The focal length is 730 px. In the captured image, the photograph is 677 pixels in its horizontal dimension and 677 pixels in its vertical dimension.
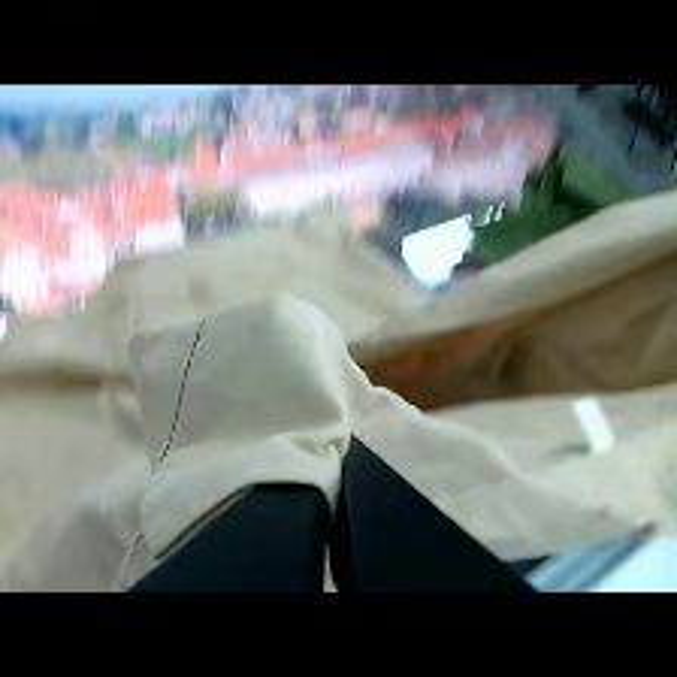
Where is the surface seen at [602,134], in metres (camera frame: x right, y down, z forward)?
(0.411, -0.310, 1.041)

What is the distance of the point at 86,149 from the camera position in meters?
0.726

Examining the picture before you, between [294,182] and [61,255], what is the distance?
0.276 meters

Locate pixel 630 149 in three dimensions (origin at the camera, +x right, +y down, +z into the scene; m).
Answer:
(0.452, -0.290, 1.046)

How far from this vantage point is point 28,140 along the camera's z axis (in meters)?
0.698

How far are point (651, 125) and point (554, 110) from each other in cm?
15.5

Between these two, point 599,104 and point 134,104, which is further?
point 599,104

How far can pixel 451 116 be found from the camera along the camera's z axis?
0.978m

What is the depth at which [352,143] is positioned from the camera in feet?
2.883

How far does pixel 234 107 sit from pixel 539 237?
16.10 inches

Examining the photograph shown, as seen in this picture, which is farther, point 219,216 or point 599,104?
point 599,104

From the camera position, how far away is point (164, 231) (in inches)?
28.40

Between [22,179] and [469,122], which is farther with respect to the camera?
[469,122]

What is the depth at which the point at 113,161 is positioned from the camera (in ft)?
2.407

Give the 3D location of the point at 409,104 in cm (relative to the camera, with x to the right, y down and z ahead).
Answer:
(12.3, -32.4, 95.6)

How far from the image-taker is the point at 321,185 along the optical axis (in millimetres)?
826

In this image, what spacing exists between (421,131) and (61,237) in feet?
1.607

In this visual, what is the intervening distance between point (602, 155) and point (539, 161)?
0.319 feet

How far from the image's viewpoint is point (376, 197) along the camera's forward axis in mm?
849

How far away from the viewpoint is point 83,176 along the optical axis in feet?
2.333

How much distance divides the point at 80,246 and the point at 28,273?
0.182ft
